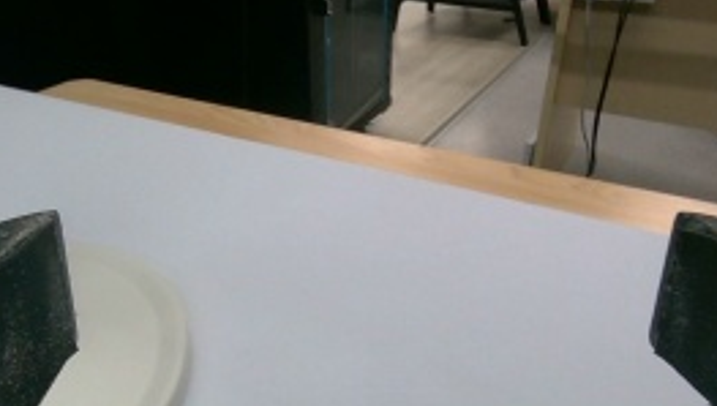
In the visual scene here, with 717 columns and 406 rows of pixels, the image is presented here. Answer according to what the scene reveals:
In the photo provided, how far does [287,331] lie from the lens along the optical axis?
0.959 feet

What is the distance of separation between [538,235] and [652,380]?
0.387 feet

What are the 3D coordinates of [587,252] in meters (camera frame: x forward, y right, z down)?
(0.349, 0.132, 0.029)

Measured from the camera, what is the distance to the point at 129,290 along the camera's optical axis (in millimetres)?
299

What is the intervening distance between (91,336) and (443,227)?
0.211m

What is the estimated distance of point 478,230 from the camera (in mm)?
371

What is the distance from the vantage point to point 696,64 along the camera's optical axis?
132.3 cm

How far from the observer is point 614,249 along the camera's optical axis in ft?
1.152

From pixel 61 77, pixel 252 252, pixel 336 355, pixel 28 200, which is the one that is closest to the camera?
pixel 336 355

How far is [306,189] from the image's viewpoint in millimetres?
416

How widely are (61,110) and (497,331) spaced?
465 mm

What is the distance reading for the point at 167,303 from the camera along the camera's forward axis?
289 mm

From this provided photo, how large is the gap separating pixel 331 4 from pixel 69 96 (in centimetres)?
118.0

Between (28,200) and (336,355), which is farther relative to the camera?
(28,200)

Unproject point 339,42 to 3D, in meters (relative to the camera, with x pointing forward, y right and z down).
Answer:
(1.857, -0.062, -0.502)

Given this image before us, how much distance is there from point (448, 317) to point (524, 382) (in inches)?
2.04

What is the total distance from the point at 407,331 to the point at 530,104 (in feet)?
7.706

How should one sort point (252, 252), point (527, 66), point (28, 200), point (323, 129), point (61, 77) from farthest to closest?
1. point (527, 66)
2. point (61, 77)
3. point (323, 129)
4. point (28, 200)
5. point (252, 252)

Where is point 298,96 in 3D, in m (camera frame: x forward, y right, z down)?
(1.691, -0.173, -0.303)

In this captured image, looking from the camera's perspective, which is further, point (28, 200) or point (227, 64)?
point (227, 64)

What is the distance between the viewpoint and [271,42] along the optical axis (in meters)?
1.617

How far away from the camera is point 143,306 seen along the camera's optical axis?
0.946 feet

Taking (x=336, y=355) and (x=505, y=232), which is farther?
(x=505, y=232)
